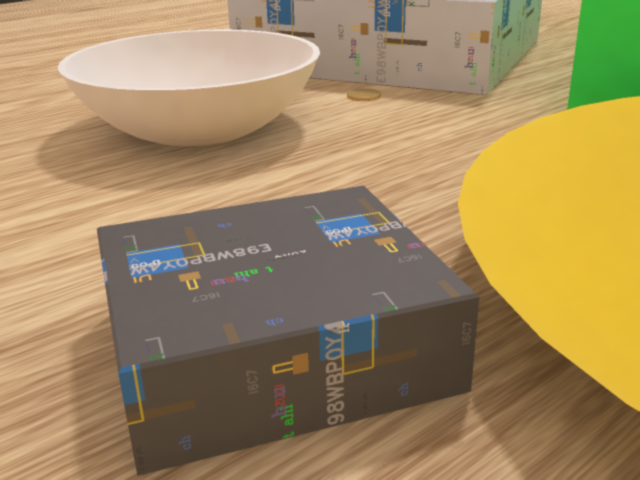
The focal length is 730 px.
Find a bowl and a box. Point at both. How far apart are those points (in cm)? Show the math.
Bowl: pixel (191, 68), depth ≈ 39.7 cm
Box: pixel (278, 323), depth ≈ 15.4 cm
Difference across the image ≈ 12.7 cm
Depth difference = 39.7 - 15.4 = 24.3 cm
Distance = √(difference across the image² + depth difference²) = √(12.7² + 24.3²) = 27.4 cm
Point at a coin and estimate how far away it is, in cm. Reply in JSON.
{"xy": [364, 94], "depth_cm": 40.2}
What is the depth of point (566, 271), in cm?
20.0
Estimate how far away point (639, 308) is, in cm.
19.4
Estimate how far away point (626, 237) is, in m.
0.234
